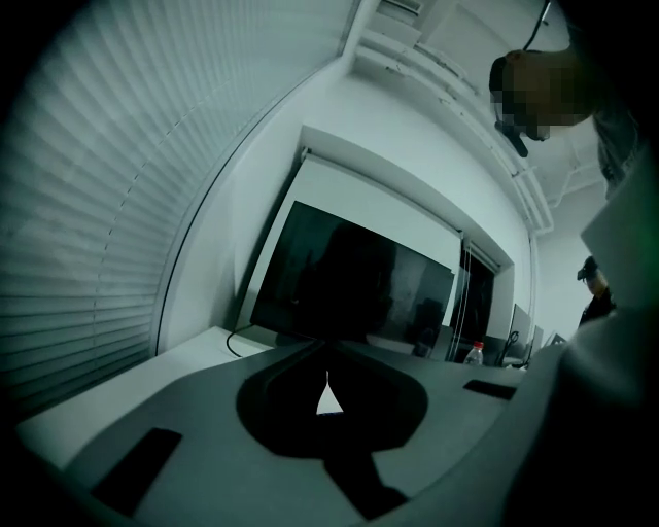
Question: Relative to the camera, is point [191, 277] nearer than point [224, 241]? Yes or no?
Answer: yes

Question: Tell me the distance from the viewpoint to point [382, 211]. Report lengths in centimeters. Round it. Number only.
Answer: 91

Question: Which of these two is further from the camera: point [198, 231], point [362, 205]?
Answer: point [362, 205]

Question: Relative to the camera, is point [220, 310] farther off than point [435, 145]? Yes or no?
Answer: no

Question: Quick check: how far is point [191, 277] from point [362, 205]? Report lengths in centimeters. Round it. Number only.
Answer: 88

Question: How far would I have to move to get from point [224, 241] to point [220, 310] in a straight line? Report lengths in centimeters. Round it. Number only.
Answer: 30

